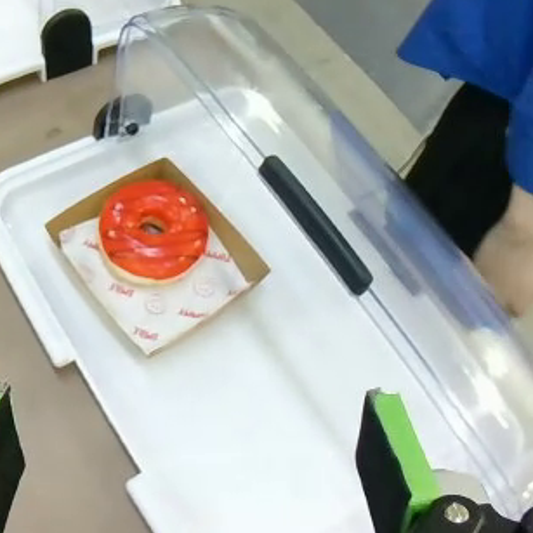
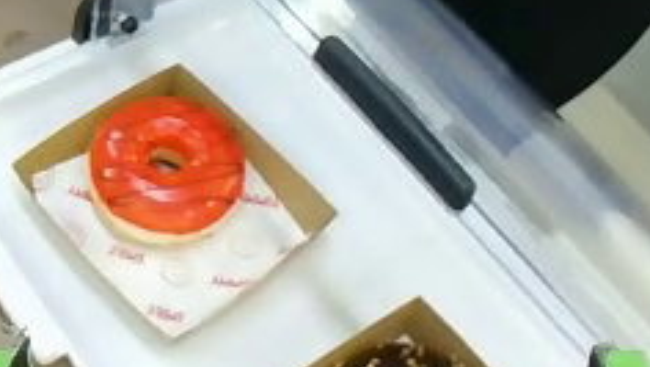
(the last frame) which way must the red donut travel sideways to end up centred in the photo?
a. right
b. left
a

